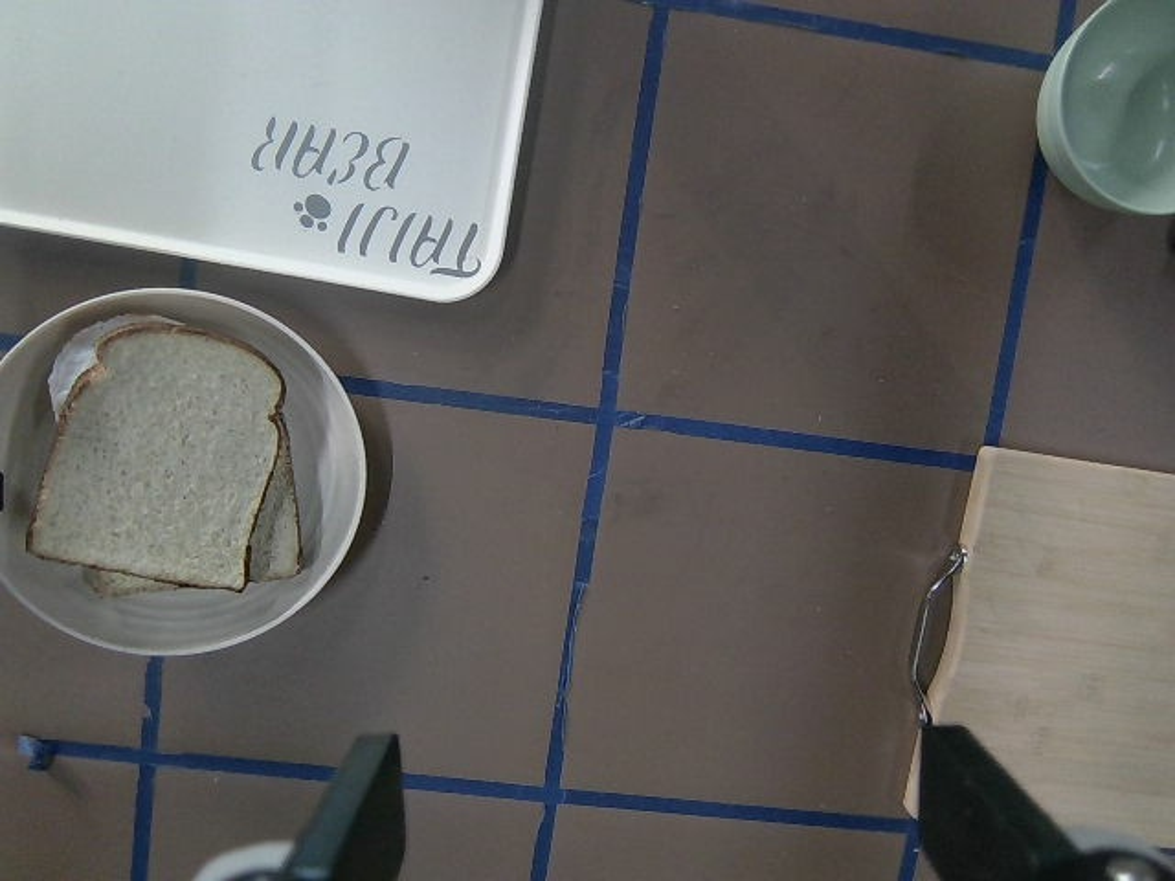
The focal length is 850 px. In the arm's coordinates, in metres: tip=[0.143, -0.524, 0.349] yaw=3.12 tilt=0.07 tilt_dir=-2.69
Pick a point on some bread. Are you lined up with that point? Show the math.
Bread: pixel (156, 478)
Going straight down, the gripper lands at: (580, 501)
Error right in the image ~ -0.233 m
Error up in the image ~ 0.022 m
Image right, in the arm's axes = (cos(yaw), sin(yaw)) = (cos(3.12), sin(3.12)) = (-1.000, 0.022)
Image up, in the arm's axes = (-sin(yaw), cos(yaw)) = (-0.022, -1.000)
Move = error right * image right + error up * image up = -0.233 * (-1.000, 0.022) + 0.022 * (-0.022, -1.000) = (0.233, -0.027) m
New position = tip + move = (0.143, -0.524) + (0.233, -0.027) = (0.376, -0.551) m
Distance to move = sqrt(0.233**2 + (-0.027)**2) = 0.235 m
Lined up (within 0.02 m)? 0.235 >= 0.02, so no
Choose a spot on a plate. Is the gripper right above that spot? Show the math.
Plate: pixel (177, 623)
Going straight down, the gripper lands at: (580, 501)
Error right in the image ~ -0.233 m
Error up in the image ~ -0.064 m
Image right, in the arm's axes = (cos(yaw), sin(yaw)) = (cos(3.12), sin(3.12)) = (-1.000, 0.022)
Image up, in the arm's axes = (-sin(yaw), cos(yaw)) = (-0.022, -1.000)
Move = error right * image right + error up * image up = -0.233 * (-1.000, 0.022) + (-0.064) * (-0.022, -1.000) = (0.234, 0.059) m
New position = tip + move = (0.143, -0.524) + (0.234, 0.059) = (0.377, -0.465) m
Distance to move = sqrt(0.234**2 + 0.059**2) = 0.241 m
Lined up (within 0.02 m)? 0.241 >= 0.02, so no
